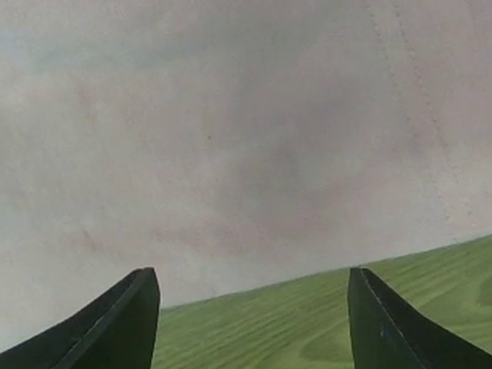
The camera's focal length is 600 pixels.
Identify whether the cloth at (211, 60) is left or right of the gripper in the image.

left

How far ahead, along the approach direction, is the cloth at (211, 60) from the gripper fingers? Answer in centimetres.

about 6.0 centimeters

